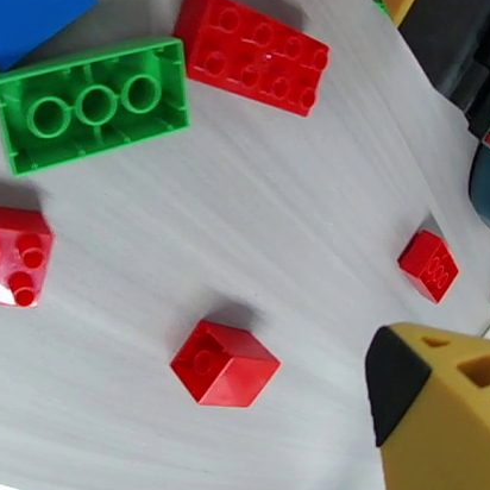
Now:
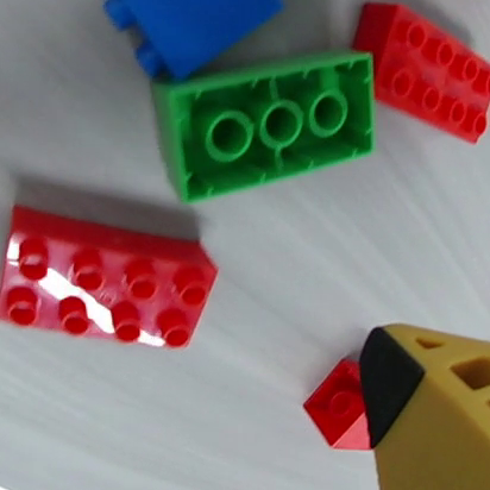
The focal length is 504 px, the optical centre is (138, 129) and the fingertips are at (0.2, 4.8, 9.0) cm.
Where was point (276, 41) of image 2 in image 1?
[96, 30]
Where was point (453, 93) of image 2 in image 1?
[274, 70]
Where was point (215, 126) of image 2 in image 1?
[36, 109]
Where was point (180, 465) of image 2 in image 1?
[59, 423]
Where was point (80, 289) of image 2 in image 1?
out of view
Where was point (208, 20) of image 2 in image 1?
[26, 18]
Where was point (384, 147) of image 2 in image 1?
[211, 121]
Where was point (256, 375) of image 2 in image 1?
[114, 334]
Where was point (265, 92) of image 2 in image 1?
[81, 77]
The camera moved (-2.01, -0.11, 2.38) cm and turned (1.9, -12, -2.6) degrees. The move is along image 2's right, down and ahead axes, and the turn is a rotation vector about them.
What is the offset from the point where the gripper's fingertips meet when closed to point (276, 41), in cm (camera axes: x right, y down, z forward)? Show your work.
Same point in image 1: (96, 30)
Lens distortion: too large to triangulate
Depth ≈ 15.6 cm
Right of the camera ≈ 4.5 cm
Down from the camera ≈ -2.9 cm
Offset = (right, down, depth) − fingertips = (4.5, -2.9, 15.6) − (0.2, 4.8, 9.0) = (4.3, -7.7, 6.6) cm
Between the fingers? no
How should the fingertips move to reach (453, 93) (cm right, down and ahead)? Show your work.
Same point in image 1: (274, 70)
Lens distortion: too large to triangulate
Depth ≈ 15.6 cm
Right of the camera ≈ 11.6 cm
Down from the camera ≈ -1.3 cm
Offset = (right, down, depth) − fingertips = (11.6, -1.3, 15.6) − (0.2, 4.8, 9.0) = (11.4, -6.1, 6.6) cm
Between the fingers? no
